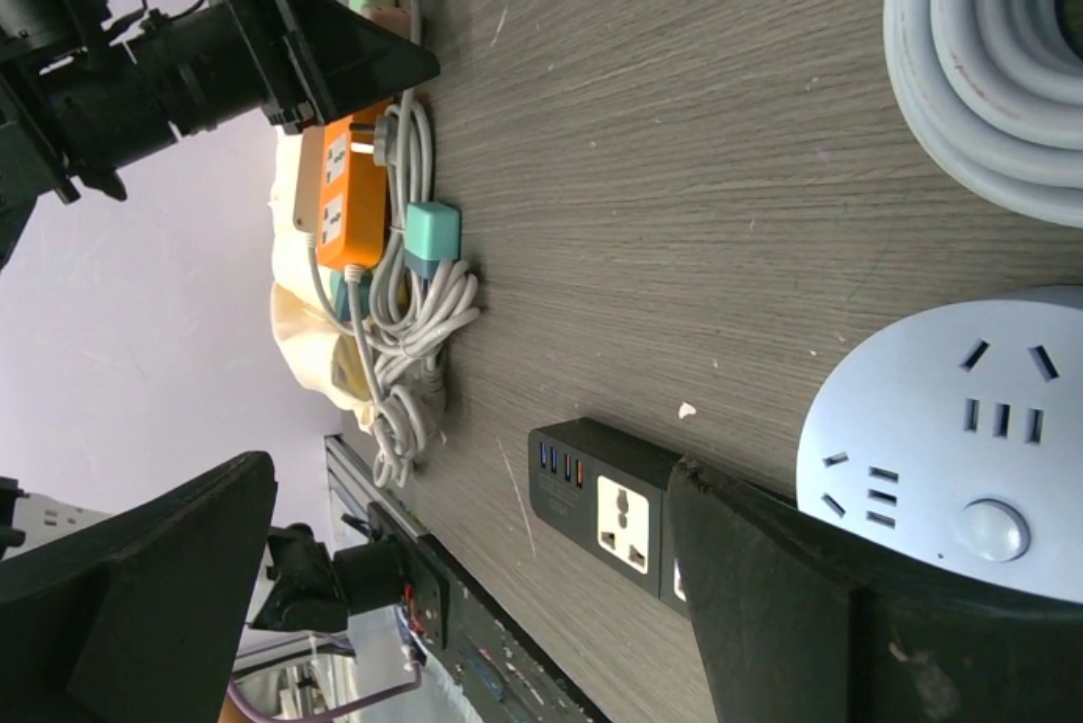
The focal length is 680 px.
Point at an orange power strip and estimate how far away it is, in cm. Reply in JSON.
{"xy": [351, 207], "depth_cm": 49.0}
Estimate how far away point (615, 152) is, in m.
0.30
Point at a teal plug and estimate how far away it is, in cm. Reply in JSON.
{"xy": [430, 218], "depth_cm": 44.7}
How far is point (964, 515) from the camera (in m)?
0.16
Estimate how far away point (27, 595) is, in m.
0.07
